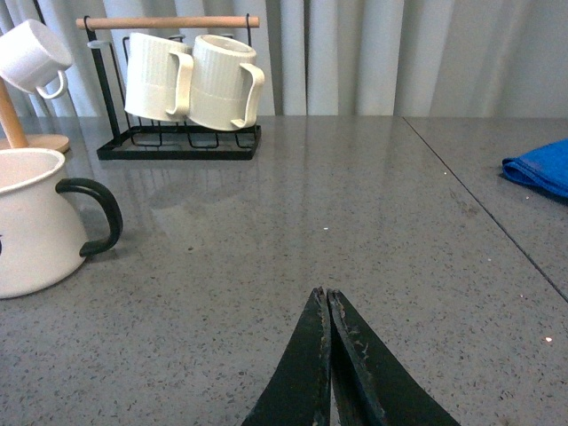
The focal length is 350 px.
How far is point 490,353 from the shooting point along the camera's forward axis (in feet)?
0.701

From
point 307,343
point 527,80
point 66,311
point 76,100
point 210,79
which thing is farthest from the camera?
point 76,100

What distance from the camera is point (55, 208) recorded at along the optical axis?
253mm

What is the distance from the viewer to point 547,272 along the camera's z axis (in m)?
0.279

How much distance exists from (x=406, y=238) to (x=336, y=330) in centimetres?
26.4

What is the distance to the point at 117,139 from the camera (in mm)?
554

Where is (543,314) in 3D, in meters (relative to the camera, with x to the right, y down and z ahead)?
(0.178, 0.067, 0.240)

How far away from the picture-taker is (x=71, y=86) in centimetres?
71.1

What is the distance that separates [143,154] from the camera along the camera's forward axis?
1.655 ft

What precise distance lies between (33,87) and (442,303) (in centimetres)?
56.7

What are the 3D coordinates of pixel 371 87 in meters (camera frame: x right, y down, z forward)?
(0.169, -0.253, 0.685)

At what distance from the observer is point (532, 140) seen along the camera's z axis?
56.1 centimetres

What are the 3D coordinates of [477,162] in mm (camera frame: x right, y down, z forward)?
(265, -75, 480)

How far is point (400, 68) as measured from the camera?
0.680 meters

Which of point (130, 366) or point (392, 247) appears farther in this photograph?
point (392, 247)

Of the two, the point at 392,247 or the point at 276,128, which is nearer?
the point at 392,247

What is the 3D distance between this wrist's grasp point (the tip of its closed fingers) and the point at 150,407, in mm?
142

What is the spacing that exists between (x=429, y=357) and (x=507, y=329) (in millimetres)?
62

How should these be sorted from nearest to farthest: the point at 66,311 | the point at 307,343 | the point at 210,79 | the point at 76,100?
1. the point at 307,343
2. the point at 66,311
3. the point at 210,79
4. the point at 76,100

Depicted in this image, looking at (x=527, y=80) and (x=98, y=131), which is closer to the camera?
(x=98, y=131)

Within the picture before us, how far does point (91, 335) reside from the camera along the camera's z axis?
22.9 cm

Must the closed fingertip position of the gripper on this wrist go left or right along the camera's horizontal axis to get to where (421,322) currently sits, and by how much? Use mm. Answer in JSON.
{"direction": "right", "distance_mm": 84}

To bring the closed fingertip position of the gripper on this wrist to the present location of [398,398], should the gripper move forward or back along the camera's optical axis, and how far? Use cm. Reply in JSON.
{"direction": "back", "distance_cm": 4.0}

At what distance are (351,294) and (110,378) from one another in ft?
0.539

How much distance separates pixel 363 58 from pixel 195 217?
1.630ft

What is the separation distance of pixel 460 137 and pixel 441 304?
0.422m

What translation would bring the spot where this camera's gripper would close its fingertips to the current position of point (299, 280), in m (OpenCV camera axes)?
(0.004, 0.026, 0.174)
